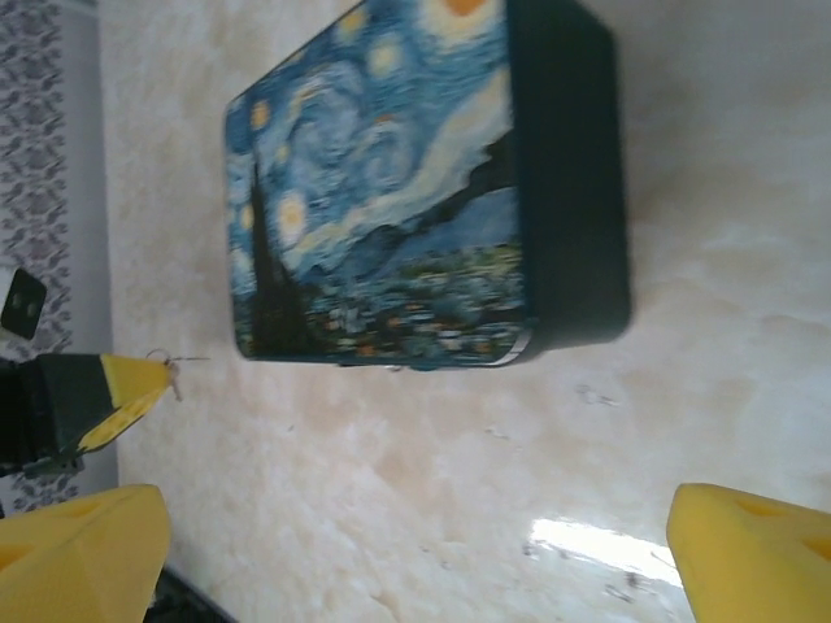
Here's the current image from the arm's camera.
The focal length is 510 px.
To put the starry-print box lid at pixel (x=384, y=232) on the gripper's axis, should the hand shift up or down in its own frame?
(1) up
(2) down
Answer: 1
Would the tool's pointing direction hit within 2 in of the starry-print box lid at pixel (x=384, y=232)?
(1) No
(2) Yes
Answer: 2
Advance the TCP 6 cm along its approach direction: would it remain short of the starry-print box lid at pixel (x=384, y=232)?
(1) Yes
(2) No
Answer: 1
